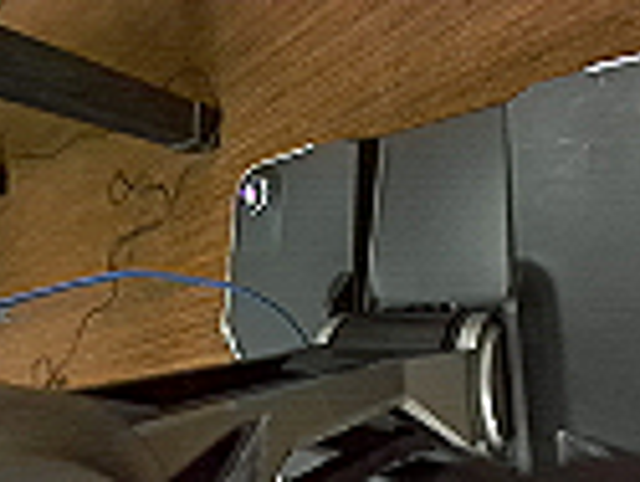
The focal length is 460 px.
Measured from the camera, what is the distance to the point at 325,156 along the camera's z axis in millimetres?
640

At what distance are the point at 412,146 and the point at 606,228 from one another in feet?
0.88

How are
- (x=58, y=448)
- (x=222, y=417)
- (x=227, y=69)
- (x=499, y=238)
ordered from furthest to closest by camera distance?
(x=227, y=69) > (x=499, y=238) > (x=222, y=417) > (x=58, y=448)

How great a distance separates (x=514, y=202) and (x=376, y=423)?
0.27 meters

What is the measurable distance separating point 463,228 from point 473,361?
201 mm

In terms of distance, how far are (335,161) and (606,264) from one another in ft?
1.15

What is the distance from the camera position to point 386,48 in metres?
0.72

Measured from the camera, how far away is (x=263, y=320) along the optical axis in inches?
25.74

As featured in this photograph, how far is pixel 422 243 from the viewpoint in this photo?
561 millimetres

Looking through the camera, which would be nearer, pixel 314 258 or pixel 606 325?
pixel 606 325

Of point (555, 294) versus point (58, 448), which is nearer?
point (58, 448)

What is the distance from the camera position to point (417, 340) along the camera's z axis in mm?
400

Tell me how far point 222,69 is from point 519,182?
0.72 m

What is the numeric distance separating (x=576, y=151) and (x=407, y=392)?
0.976 ft

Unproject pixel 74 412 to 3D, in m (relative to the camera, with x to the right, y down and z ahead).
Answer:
(-0.079, 0.056, 0.154)

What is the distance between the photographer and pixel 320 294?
0.60 metres

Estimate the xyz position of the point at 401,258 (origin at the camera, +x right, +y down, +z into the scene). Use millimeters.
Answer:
(102, 22, 572)

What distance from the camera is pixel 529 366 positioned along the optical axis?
0.42 meters

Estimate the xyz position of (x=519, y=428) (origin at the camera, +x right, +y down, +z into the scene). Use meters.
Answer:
(0.174, 0.163, 0.396)

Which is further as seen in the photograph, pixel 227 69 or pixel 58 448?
pixel 227 69

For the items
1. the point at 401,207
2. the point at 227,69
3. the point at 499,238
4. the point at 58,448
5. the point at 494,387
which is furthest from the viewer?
the point at 227,69

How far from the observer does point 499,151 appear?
1.746 ft

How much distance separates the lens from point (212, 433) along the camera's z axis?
18.7 cm
